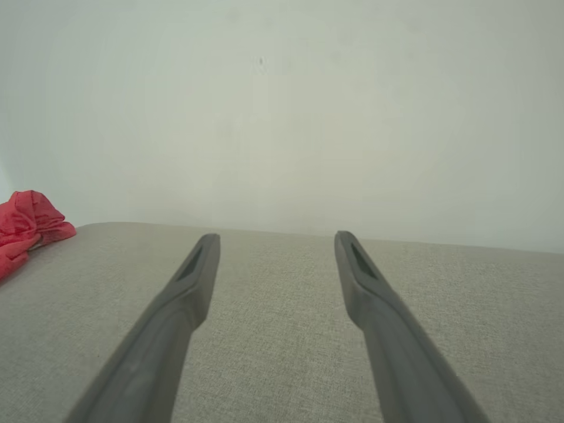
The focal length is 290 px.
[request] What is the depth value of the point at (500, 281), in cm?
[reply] Its depth is about 25.6 cm.
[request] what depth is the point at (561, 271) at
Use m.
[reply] Somewhere near 0.262 m.
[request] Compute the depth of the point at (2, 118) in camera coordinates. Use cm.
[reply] Approximately 82.5 cm.
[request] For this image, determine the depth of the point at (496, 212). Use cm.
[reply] About 43.8 cm from the camera.
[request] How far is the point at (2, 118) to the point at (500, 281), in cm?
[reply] Looks like 120.5 cm.
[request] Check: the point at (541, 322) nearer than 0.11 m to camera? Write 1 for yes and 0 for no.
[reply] 0
